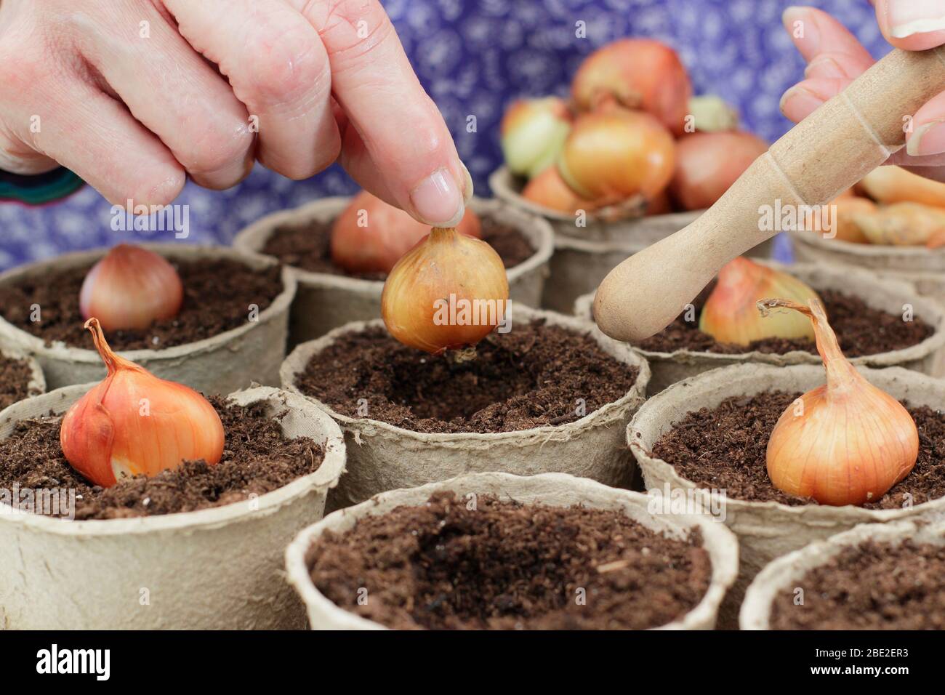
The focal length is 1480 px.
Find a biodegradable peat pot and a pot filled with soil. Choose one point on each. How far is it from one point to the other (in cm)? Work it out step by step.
Biodegradable peat pot: pixel (528, 496), depth ~ 29.8 cm
Pot filled with soil: pixel (512, 560), depth ~ 27.9 cm
Gap in the image plane ~ 1.1 cm
Depth gap = 29.8 - 27.9 = 1.9 cm
Straight-line distance = sqrt(gap in the image plane**2 + depth gap**2) = sqrt(1.1**2 + 1.9**2) = 2.2 cm
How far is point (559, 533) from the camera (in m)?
0.282
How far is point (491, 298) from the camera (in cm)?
32.2
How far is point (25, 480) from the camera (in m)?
0.296
